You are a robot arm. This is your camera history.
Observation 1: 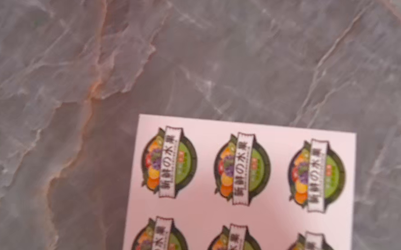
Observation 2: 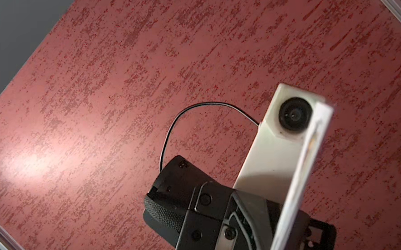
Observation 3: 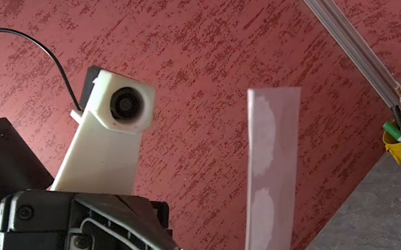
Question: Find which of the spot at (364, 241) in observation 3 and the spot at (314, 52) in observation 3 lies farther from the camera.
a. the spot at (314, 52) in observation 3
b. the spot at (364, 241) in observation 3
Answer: a. the spot at (314, 52) in observation 3

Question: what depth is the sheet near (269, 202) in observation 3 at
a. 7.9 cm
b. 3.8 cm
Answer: a. 7.9 cm

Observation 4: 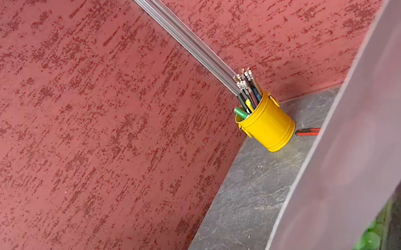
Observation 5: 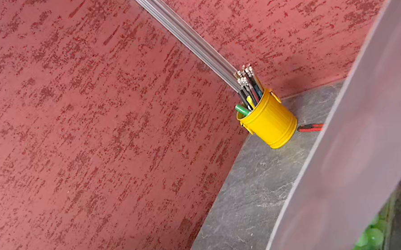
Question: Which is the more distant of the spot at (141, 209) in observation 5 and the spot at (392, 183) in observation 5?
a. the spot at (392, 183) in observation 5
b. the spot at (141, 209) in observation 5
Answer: b. the spot at (141, 209) in observation 5

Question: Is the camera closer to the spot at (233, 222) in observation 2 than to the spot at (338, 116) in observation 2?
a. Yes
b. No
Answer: a. Yes

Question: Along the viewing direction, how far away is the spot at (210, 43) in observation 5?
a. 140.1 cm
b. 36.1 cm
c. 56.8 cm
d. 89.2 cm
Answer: d. 89.2 cm

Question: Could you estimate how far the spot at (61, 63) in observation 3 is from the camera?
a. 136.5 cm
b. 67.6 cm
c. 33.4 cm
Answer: b. 67.6 cm

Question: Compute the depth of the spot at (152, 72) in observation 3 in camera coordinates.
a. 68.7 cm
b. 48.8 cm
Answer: a. 68.7 cm

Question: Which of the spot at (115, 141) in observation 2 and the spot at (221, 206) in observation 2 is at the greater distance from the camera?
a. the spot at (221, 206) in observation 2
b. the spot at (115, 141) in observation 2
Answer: b. the spot at (115, 141) in observation 2

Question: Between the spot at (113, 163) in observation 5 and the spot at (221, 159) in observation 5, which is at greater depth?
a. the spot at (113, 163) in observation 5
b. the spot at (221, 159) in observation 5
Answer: b. the spot at (221, 159) in observation 5

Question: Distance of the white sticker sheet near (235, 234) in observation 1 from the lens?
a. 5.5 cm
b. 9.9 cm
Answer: b. 9.9 cm

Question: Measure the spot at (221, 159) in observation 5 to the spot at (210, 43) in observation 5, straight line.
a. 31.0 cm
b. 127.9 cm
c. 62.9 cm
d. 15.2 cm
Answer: a. 31.0 cm

